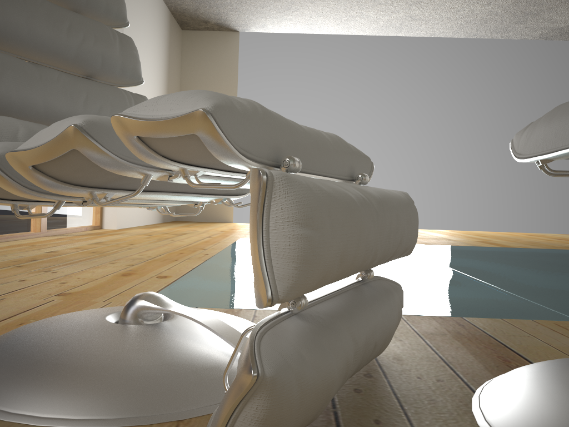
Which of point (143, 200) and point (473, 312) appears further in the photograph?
point (473, 312)

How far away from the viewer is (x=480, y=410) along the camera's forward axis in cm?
65

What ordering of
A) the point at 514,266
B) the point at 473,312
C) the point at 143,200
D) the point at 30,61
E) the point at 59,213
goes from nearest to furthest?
the point at 143,200 < the point at 30,61 < the point at 473,312 < the point at 514,266 < the point at 59,213

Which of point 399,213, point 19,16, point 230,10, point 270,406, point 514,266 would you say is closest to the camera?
point 270,406

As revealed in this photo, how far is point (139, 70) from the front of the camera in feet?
3.90

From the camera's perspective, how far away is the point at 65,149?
1.80 feet

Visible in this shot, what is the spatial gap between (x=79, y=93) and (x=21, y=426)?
24.2 inches

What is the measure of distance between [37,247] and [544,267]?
2565mm

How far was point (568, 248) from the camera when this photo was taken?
12.4ft

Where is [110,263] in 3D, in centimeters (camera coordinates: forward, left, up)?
(201, 71, -27)

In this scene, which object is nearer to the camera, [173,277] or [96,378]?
[96,378]

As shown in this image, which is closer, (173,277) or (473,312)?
(473,312)

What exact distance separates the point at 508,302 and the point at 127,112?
4.31 feet

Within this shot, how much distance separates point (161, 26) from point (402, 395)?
5.35 meters

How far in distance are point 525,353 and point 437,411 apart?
1.26ft

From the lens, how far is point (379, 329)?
0.73m

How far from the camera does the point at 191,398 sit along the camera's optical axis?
63cm

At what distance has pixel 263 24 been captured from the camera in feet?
19.8

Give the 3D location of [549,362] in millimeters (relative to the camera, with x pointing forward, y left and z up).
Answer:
(738, -398, -246)

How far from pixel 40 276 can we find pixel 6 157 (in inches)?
47.3

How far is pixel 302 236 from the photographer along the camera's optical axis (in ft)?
1.43

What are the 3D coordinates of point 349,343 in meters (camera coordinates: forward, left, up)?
(0.61, -0.08, -0.18)

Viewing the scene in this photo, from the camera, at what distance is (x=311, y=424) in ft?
1.98
